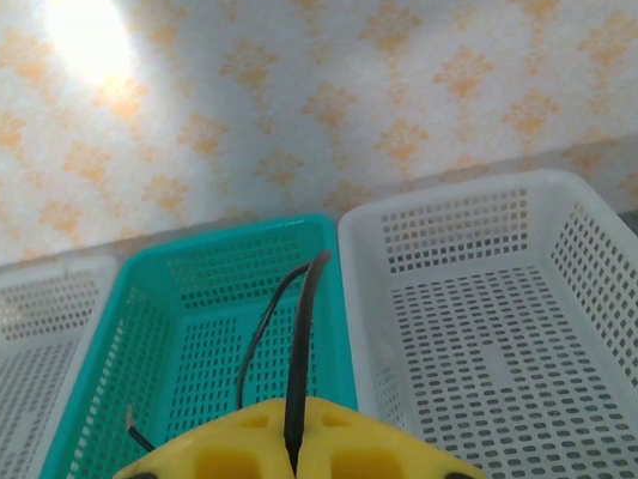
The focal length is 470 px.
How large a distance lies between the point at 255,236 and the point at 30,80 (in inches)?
11.35

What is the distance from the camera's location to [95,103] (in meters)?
0.49

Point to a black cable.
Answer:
(301, 345)

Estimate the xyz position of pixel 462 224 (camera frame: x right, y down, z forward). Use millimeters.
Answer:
(167, -17, 552)

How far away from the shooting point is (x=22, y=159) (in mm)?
524

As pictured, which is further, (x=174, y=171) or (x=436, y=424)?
(x=174, y=171)

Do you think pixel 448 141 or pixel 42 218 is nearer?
pixel 448 141

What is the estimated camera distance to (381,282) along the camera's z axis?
56.8 centimetres

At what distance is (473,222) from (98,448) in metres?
0.46

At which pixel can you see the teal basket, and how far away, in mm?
[223,237], 561 mm

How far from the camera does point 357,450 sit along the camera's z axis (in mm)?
70

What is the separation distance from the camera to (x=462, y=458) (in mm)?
409

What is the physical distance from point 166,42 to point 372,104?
21.9cm

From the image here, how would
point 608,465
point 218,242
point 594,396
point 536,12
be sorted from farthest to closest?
point 218,242 → point 536,12 → point 594,396 → point 608,465

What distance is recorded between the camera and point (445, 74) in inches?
19.33

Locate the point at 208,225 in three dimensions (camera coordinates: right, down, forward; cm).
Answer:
(-14.2, -1.8, 59.6)

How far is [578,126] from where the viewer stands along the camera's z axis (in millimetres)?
536

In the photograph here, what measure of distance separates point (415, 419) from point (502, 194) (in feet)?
0.87

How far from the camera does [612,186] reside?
58.8 cm
